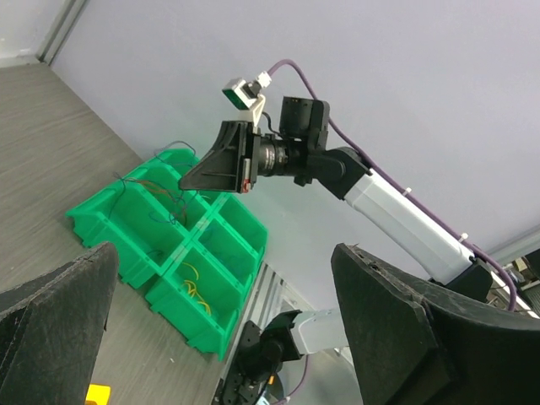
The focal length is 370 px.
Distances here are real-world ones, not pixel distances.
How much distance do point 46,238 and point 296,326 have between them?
1.404 ft

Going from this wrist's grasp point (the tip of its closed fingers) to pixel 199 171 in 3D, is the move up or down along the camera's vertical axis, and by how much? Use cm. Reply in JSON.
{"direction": "up", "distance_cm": 6.2}

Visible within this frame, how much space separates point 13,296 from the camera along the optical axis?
0.083m

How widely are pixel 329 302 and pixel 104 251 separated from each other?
915 mm

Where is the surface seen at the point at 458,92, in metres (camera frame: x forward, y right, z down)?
(0.725, 0.357, -0.210)

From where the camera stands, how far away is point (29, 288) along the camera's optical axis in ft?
0.289

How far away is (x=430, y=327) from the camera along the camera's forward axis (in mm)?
81

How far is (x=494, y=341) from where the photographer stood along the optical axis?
63 mm

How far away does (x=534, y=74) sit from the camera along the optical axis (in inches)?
27.33

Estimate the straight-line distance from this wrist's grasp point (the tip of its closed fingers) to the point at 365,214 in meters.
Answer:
0.416

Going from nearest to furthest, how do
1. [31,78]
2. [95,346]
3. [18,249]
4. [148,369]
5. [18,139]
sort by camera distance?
[95,346] → [18,249] → [148,369] → [18,139] → [31,78]

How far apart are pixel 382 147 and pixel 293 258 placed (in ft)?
1.160

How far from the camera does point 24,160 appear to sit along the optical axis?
594mm

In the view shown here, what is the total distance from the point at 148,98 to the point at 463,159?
69.9 centimetres

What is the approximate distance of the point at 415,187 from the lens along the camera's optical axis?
0.817m

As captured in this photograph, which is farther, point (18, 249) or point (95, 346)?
point (18, 249)

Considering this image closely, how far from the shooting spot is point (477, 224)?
82.7 centimetres

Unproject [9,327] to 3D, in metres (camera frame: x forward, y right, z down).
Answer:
(0.069, -0.053, 0.026)

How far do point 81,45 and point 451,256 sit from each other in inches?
33.83

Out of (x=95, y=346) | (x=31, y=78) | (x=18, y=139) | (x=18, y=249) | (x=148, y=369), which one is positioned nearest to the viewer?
(x=95, y=346)

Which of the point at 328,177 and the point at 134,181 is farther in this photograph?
the point at 134,181

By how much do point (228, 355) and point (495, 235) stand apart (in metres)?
0.624

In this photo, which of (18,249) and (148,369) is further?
(148,369)

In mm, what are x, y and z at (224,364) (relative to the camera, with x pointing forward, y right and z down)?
(664, -85, 299)

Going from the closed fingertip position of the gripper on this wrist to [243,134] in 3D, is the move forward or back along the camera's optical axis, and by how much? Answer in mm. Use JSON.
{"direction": "forward", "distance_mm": 358}

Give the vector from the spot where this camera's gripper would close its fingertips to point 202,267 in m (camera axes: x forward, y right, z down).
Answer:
(0.539, -0.112, 0.106)

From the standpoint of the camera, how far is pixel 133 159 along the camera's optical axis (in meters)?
0.819
